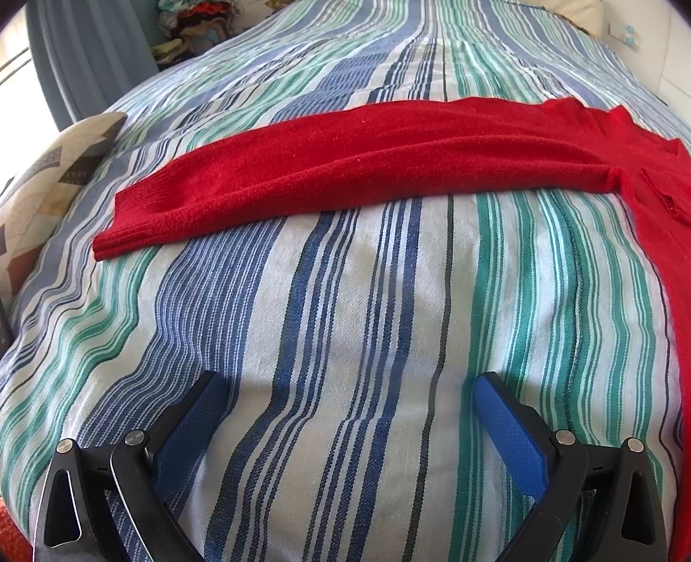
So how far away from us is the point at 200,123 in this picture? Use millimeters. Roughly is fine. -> 216 millimeters.
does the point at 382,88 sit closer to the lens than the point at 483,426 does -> No.
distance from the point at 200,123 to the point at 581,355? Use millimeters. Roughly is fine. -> 306 millimeters.
